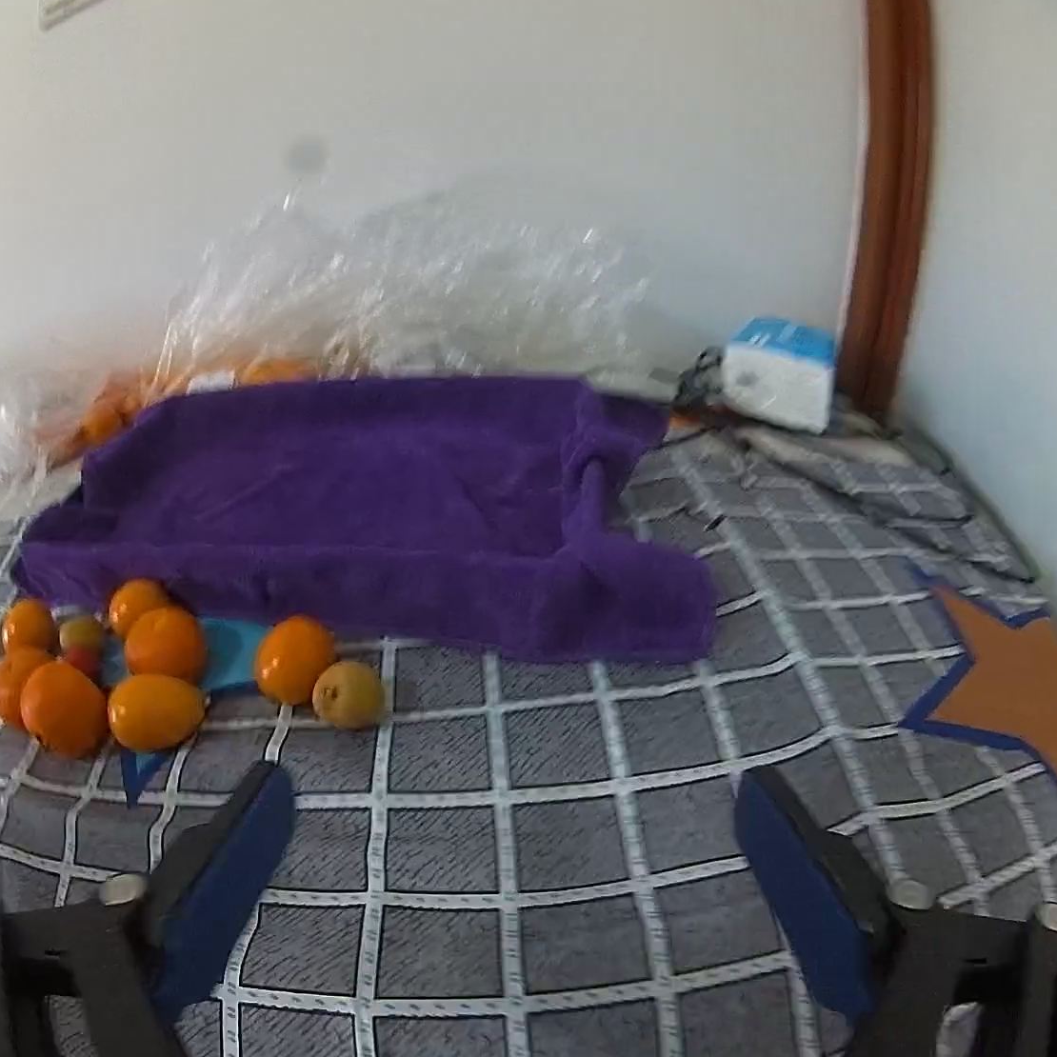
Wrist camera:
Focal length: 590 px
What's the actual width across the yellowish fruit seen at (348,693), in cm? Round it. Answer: Approx. 3 cm
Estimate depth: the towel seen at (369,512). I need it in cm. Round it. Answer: Approx. 31 cm
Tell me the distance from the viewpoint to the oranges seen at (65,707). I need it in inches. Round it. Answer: Approx. 7 in
